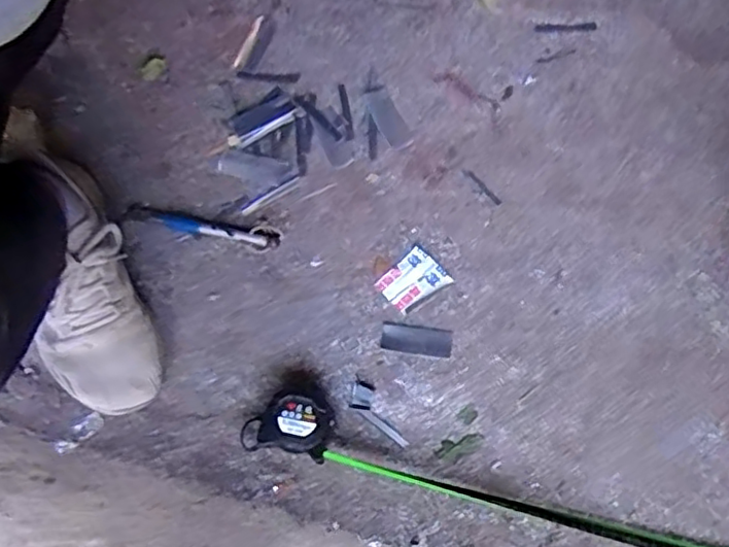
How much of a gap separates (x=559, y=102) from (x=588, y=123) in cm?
4.4

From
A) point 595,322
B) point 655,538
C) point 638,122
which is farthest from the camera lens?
point 638,122

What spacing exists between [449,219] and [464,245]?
0.120ft

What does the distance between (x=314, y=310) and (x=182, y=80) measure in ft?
1.102

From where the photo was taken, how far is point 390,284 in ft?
2.396

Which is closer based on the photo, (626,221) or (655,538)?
(655,538)

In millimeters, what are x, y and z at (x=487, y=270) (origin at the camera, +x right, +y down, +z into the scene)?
(138, -3, 726)

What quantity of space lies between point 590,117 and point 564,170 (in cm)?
7.8

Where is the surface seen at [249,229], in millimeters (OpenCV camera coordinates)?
(-128, -48, 762)

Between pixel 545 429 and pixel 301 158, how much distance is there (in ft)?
1.362

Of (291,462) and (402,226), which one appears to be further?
(402,226)

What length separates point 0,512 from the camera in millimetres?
645

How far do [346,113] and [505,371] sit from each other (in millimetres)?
362

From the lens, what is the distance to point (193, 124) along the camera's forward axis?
82.4cm

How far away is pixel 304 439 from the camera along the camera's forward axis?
2.089 feet

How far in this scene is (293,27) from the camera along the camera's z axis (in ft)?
2.843

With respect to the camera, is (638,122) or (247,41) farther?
(247,41)

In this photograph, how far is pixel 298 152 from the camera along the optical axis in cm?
79.6

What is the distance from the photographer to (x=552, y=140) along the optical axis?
0.784m

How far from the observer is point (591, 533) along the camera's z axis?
0.603 meters

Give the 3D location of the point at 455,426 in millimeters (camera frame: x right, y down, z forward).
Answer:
(97, 162, 674)

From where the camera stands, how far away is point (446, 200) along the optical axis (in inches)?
30.03

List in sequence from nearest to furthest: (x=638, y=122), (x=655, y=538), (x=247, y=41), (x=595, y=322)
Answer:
(x=655, y=538)
(x=595, y=322)
(x=638, y=122)
(x=247, y=41)
